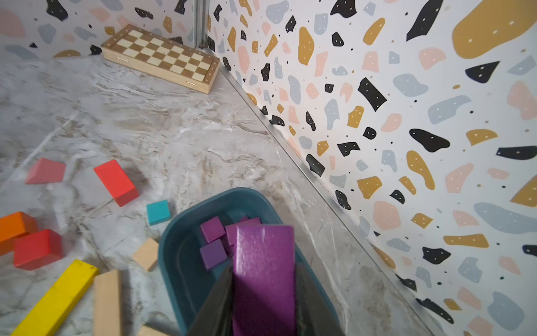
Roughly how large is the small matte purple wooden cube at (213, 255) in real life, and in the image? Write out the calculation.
Actual size ~ 3.1 cm
Endpoints: (207, 244), (218, 264)
Size in pixels = sqrt((218 - 207)**2 + (264 - 244)**2) = 23 px
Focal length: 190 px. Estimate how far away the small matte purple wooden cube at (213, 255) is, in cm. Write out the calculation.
Depth = focal length * actual size / size in pixels = 190 * 3.1 / 23 = 25.6 cm
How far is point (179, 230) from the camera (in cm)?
26.2
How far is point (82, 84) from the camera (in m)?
0.383
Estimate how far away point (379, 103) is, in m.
0.320
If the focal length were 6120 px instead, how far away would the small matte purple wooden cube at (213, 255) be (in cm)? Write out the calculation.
Depth = focal length * actual size / size in pixels = 6120 * 3.1 / 23 = 824.9 cm
